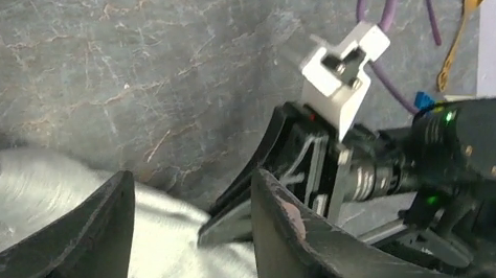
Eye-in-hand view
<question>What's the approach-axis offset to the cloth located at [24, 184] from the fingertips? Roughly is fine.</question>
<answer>approximately 7 centimeters</answer>
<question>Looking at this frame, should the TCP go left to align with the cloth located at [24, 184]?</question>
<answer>yes</answer>
